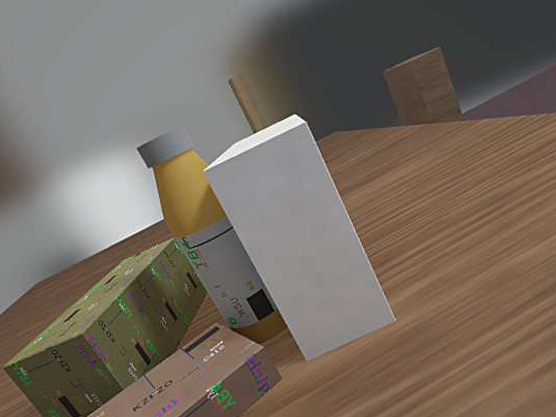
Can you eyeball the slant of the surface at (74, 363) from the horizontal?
90 degrees
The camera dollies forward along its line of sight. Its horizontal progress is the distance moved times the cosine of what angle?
12 degrees
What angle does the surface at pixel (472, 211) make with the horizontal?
0 degrees
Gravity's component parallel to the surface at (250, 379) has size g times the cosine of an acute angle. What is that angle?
0 degrees
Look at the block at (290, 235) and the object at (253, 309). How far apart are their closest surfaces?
0.4 cm
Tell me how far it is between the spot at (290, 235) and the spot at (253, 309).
7.5 cm
